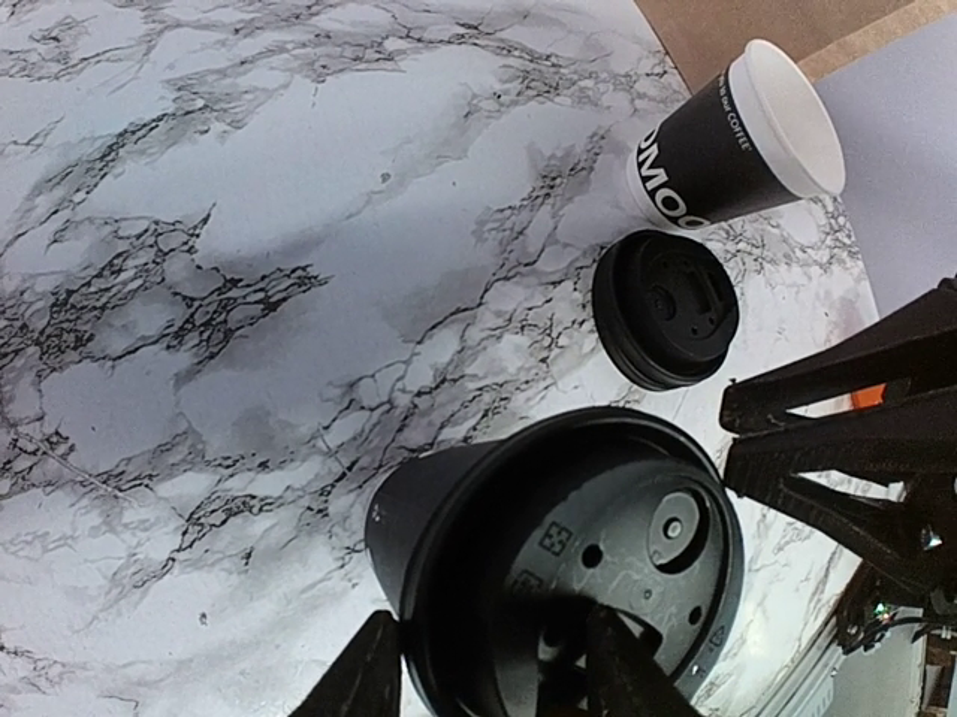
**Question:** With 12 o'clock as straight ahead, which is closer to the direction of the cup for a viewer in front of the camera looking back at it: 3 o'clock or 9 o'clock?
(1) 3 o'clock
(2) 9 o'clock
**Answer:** (2)

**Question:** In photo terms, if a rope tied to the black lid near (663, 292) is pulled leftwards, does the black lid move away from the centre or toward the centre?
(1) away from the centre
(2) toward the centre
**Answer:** (2)

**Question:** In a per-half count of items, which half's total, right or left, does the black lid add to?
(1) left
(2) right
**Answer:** (2)

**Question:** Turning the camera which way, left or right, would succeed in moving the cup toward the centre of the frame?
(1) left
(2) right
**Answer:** (2)

